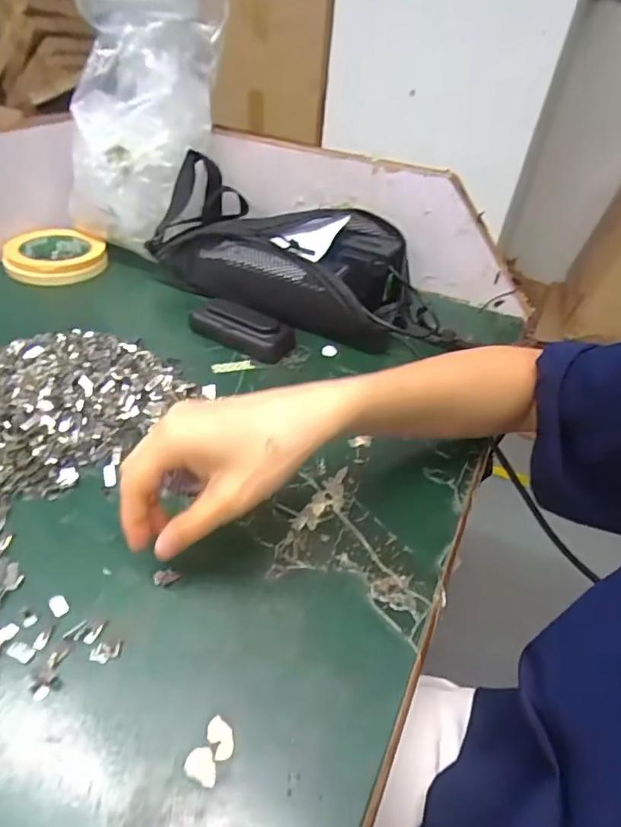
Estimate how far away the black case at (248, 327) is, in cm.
50.3
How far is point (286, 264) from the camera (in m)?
0.503
